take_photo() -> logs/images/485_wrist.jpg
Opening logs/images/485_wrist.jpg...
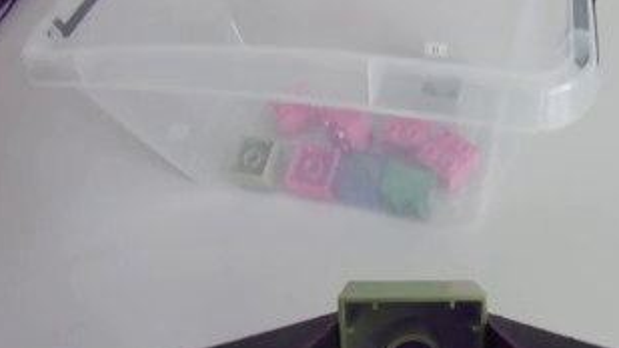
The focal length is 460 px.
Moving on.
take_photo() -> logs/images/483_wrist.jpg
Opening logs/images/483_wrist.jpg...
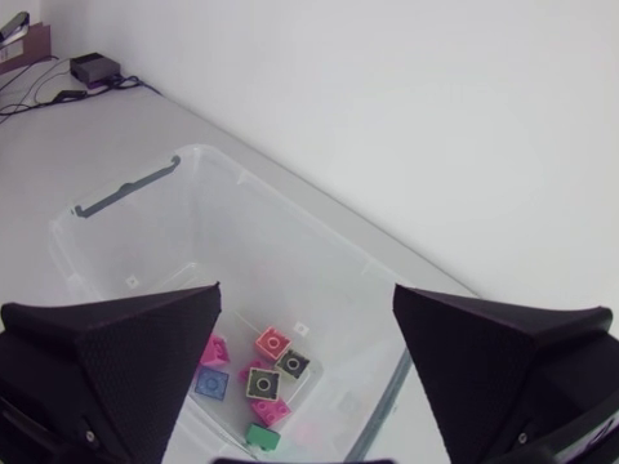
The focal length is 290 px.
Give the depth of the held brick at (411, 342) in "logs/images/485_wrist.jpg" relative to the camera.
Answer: Depth: 3.5 inches.
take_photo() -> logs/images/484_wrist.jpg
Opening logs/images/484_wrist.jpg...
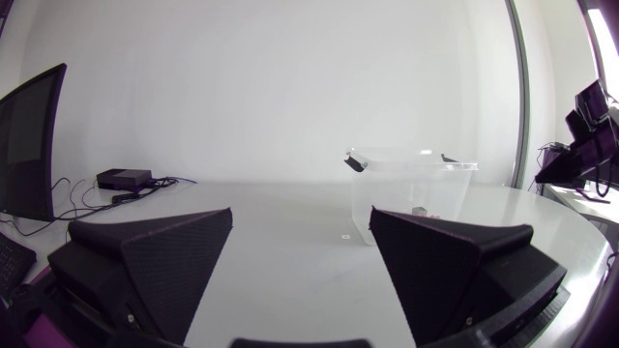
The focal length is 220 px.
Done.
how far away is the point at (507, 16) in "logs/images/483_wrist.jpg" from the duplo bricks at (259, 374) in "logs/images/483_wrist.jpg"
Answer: About 21.6 inches, straight-line.
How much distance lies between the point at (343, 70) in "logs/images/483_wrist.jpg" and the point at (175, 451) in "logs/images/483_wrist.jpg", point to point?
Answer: roughly 22.9 inches
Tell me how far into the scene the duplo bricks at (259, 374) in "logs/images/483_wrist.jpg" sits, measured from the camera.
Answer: Roughly 10.8 inches.
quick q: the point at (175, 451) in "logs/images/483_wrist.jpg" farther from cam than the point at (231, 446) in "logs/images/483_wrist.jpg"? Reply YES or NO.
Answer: YES
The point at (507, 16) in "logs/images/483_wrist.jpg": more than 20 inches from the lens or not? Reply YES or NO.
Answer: NO
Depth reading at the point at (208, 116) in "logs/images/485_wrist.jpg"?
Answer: It's about 9.6 inches away.
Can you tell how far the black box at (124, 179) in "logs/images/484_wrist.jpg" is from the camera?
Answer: It's about 24.0 inches away.
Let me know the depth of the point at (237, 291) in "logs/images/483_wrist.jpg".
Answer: The point at (237, 291) in "logs/images/483_wrist.jpg" sits about 14.3 inches away.
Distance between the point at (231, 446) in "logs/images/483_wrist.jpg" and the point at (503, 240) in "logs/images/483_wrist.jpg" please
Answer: Looks like 19.8 inches.
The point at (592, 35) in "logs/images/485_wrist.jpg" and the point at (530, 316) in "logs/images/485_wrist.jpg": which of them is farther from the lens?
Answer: The point at (530, 316) in "logs/images/485_wrist.jpg" is the more distant one.
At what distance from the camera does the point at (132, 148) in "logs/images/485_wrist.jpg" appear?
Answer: 15.8 inches, roughly.
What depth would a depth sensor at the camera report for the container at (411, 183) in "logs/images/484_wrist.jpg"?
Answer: Its depth is about 14.5 inches.
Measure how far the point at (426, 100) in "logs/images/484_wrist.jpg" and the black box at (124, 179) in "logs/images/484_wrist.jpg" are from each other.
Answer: Close to 48.6 inches.
